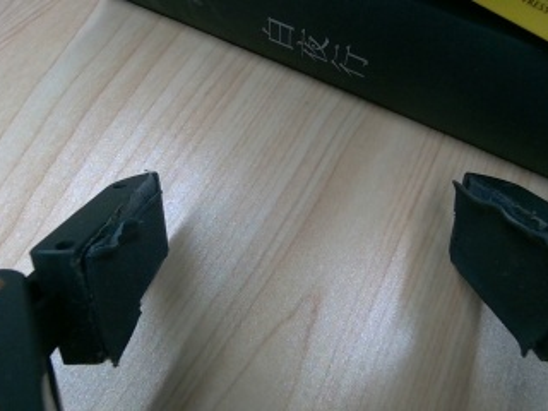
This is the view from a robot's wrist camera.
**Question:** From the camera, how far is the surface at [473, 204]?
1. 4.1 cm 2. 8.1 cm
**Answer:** 2

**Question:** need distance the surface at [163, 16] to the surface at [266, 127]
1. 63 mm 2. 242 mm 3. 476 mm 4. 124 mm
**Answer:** 1

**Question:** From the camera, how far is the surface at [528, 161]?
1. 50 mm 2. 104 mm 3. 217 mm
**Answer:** 2

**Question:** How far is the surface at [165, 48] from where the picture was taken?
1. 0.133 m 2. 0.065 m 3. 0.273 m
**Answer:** 1

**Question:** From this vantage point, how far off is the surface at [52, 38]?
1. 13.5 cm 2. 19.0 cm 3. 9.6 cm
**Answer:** 1

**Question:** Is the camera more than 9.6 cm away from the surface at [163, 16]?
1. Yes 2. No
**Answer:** 1

